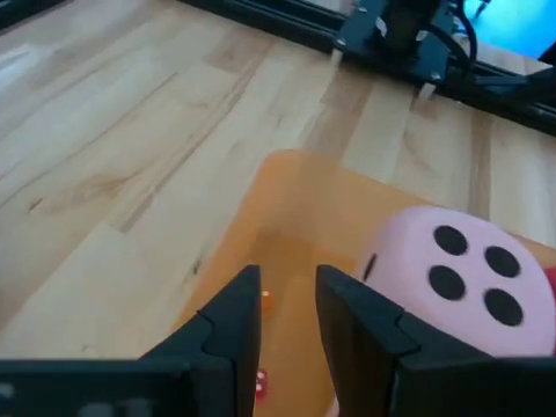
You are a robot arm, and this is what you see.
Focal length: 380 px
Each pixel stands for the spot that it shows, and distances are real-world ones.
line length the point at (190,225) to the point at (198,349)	8 inches
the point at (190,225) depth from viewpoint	10 inches
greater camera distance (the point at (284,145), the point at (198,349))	The point at (284,145)
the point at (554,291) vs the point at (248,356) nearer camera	The point at (248,356)
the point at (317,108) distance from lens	15 inches
